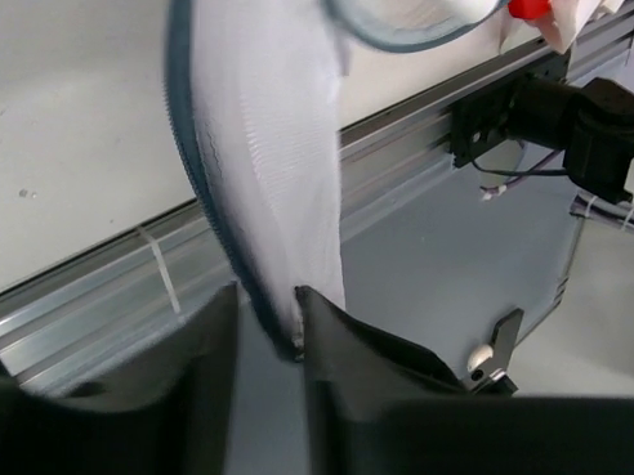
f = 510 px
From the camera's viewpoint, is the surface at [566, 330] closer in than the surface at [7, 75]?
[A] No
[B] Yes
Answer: A
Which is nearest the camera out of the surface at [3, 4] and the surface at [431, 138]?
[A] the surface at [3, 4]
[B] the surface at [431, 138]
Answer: A
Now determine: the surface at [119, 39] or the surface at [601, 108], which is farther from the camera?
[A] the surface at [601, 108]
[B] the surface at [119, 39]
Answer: A
